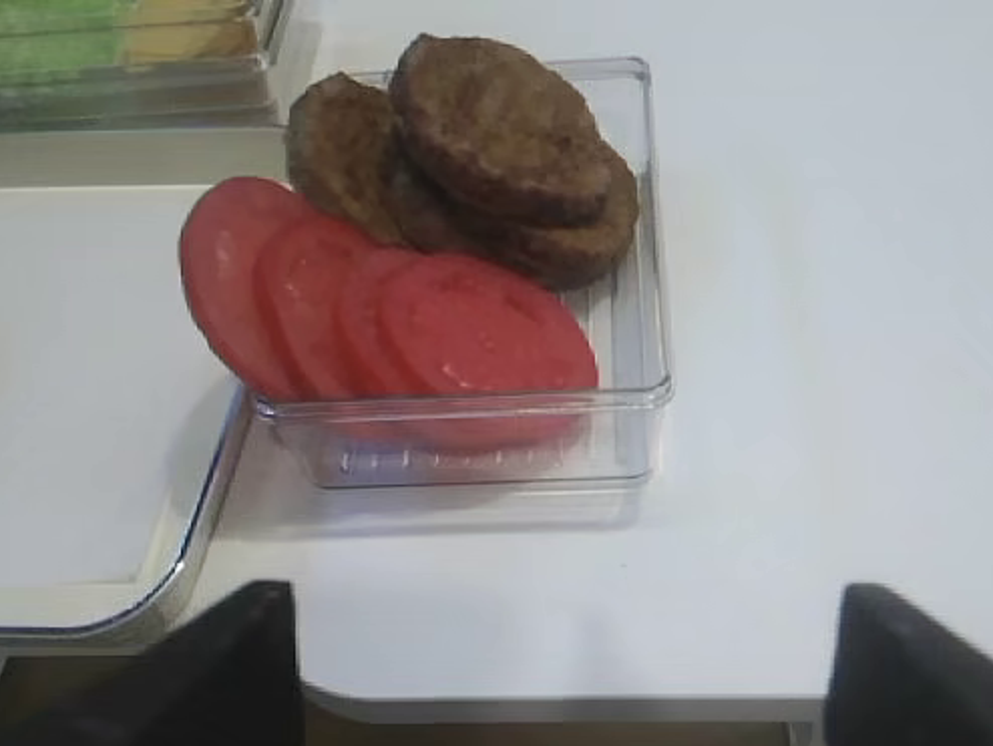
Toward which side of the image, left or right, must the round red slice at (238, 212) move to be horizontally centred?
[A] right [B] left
[A]
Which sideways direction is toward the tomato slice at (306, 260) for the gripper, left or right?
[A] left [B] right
[A]
